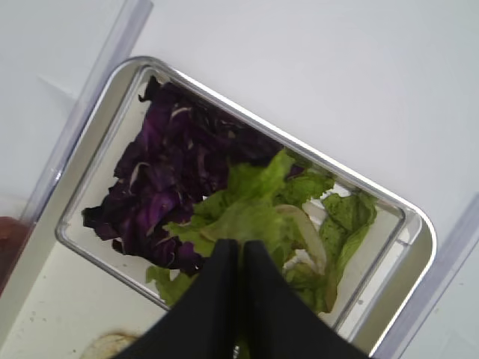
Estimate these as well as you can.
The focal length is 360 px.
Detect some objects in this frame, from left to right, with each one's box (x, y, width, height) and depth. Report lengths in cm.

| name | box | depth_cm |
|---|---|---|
| metal tray | [55, 57, 381, 296] | 26.1 |
| purple cabbage | [82, 76, 200, 199] | 26.3 |

